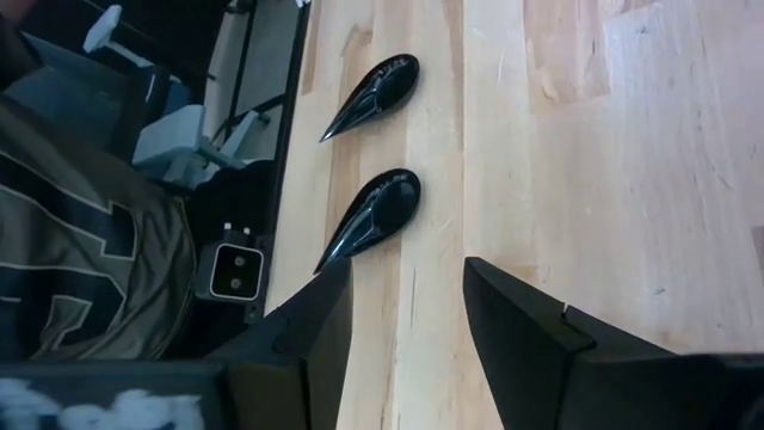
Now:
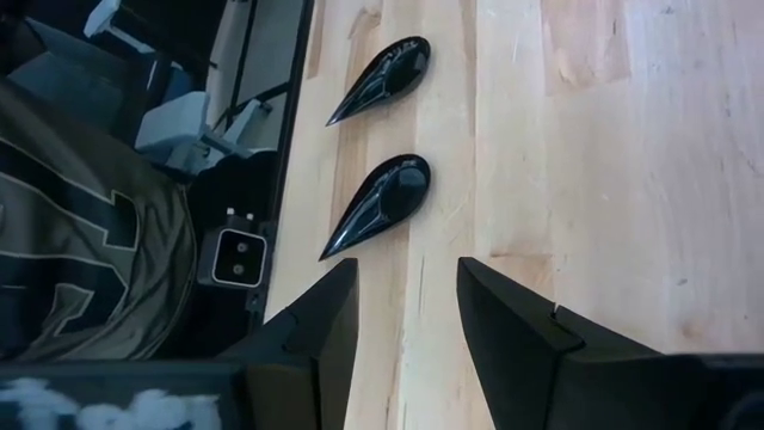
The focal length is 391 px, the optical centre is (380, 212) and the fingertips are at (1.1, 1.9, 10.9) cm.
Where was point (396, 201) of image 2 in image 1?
[389, 214]
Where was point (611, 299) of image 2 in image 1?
[594, 308]
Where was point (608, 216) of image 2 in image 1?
[590, 229]
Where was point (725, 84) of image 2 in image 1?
[696, 100]
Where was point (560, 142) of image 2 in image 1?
[544, 158]
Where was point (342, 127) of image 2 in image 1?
[335, 142]
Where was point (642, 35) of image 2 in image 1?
[620, 53]
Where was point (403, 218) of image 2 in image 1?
[395, 231]
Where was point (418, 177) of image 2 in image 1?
[409, 191]
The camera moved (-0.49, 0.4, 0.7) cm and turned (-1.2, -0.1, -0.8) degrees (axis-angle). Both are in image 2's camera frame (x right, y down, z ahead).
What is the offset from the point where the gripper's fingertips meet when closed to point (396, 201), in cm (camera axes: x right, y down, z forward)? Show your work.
Match in image 1: (389, 214)
Lens distortion: small
Corrected for the turn = (389, 214) rotated by (1.2, 0.1, 0.8) degrees = (390, 206)
Disparity in x = 390 - 396 = -6 px, too small to triangulate
Estimated depth ~ 25.8 cm
Right of the camera = (x - centre x) * depth / focal length = (396 - 380) * 25.8 / 391 = 1.1 cm
Down from the camera = (y - centre y) * depth / focal length = (201 - 212) * 25.8 / 391 = -0.7 cm
From the fingertips = (right, down, depth) - fingertips = (1.1, -0.7, 25.8) - (1.1, 1.9, 10.9) = (0.0, -2.6, 14.9) cm
Between the fingers? no
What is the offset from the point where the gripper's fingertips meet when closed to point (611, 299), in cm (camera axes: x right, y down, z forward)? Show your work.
Match in image 1: (594, 308)
Lens distortion: small
Corrected for the turn = (594, 308) rotated by (1.2, 0.1, 0.8) degrees = (593, 302)
Disparity in x = 593 - 611 = -18 px
Pixels from centre = 593 - 380 = 213 px
Depth = (focal length * move right - pixels from centre * move ahead) / disparity = (391 * (-0.49) - 213 * 0.7) / (-18) = (-191.59 - 149.1) / (-18) = -340.69 / (-18) = 18.9 cm
Right of the camera = (x - centre x) * depth / focal length = (611 - 380) * 18.9 / 391 = 11.2 cm
Down from the camera = (y - centre y) * depth / focal length = (299 - 212) * 18.9 / 391 = 4.2 cm
From the fingertips = (right, down, depth) - fingertips = (11.2, 4.2, 18.9) - (1.1, 1.9, 10.9) = (10.1, 2.3, 8.0) cm
Between the fingers? no
